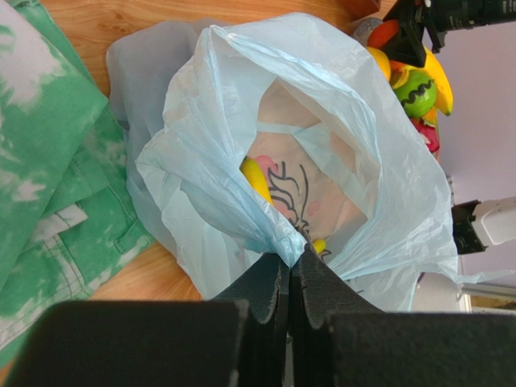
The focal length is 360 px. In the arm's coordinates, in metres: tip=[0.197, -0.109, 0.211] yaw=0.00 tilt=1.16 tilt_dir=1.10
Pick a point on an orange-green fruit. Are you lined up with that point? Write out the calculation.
Orange-green fruit: pixel (386, 30)
Where the gripper would land if it went straight down: (120, 226)
Error right in the picture ≈ 0.312 m
Error up in the picture ≈ 0.267 m
Picture right, in the arm's axes = (cos(yaw), sin(yaw)) = (cos(0.00), sin(0.00)) = (1.000, 0.000)
Picture up, in the arm's axes = (-sin(yaw), cos(yaw)) = (0.000, 1.000)
Move = error right × picture right + error up × picture up = 0.312 × (1.000, 0.000) + 0.267 × (0.000, 1.000) = (0.312, 0.267) m
Target = tip + move = (0.197, -0.109) + (0.312, 0.267) = (0.509, 0.158) m
Length of the move = √(0.312² + 0.267²) = 0.411 m
Lined up (within 0.02 m)? 0.411 ≥ 0.02, so no
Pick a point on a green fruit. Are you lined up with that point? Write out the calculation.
Green fruit: pixel (416, 94)
Where the gripper would land if it went straight down: (120, 226)
Error right in the picture ≈ 0.379 m
Error up in the picture ≈ 0.194 m
Picture right, in the arm's axes = (cos(yaw), sin(yaw)) = (cos(0.00), sin(0.00)) = (1.000, 0.000)
Picture up, in the arm's axes = (-sin(yaw), cos(yaw)) = (0.000, 1.000)
Move = error right × picture right + error up × picture up = 0.379 × (1.000, 0.000) + 0.194 × (0.000, 1.000) = (0.379, 0.194) m
Target = tip + move = (0.197, -0.109) + (0.379, 0.194) = (0.576, 0.085) m
Length of the move = √(0.379² + 0.194²) = 0.426 m
Lined up (within 0.02 m)? 0.426 ≥ 0.02, so no
